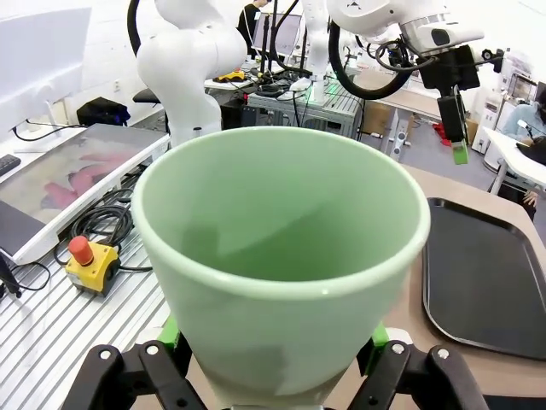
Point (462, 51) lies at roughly 33.0 centimeters from the camera.
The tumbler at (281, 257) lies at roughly 13.9 centimeters from the camera.
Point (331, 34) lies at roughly 51.7 centimeters from the camera.
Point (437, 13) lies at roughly 31.6 centimeters from the camera.
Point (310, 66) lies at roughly 148.5 centimeters from the camera.
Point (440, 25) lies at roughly 30.8 centimeters from the camera.
